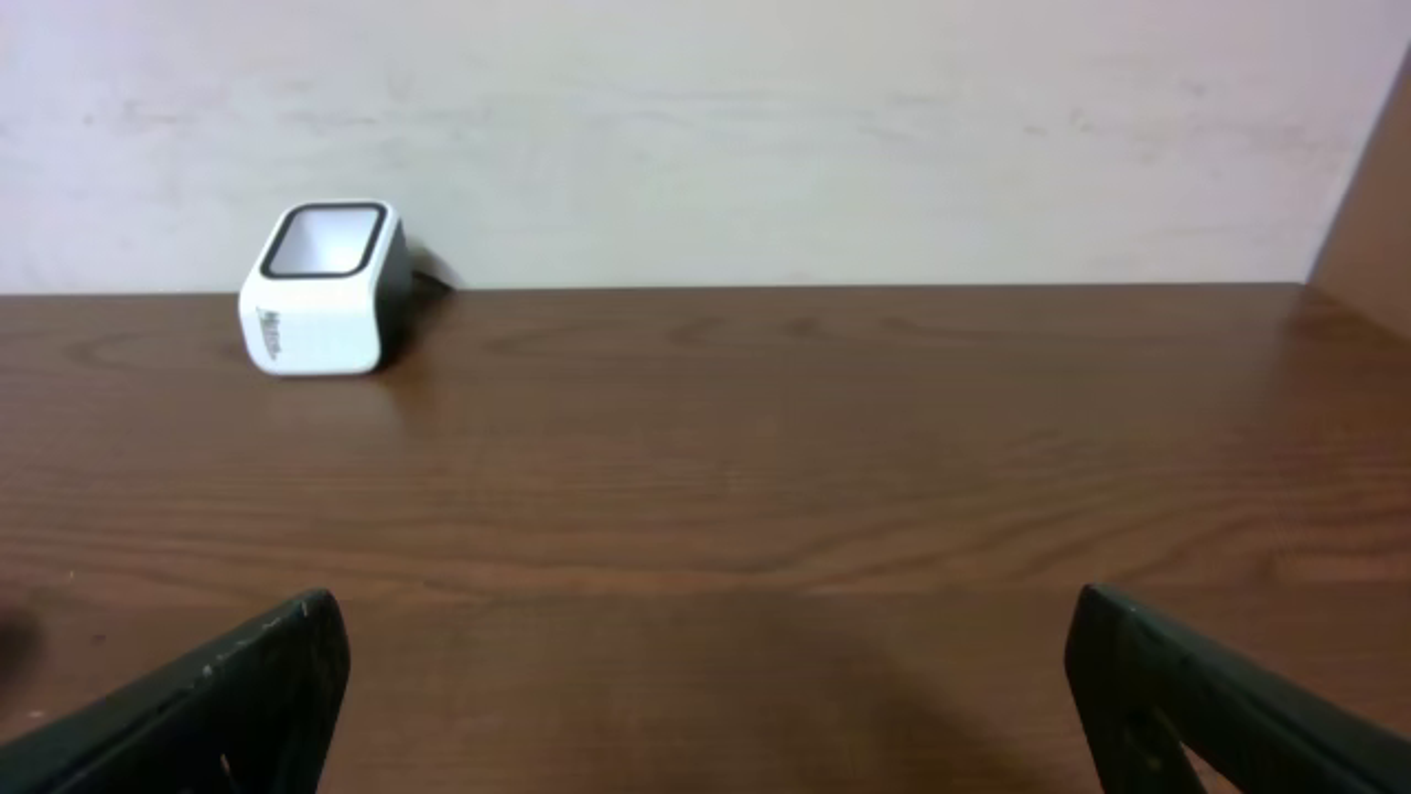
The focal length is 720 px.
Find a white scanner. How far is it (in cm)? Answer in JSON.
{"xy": [322, 290], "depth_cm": 45.1}
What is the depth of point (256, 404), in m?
0.449
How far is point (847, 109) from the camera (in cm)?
54.2
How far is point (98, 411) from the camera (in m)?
0.445
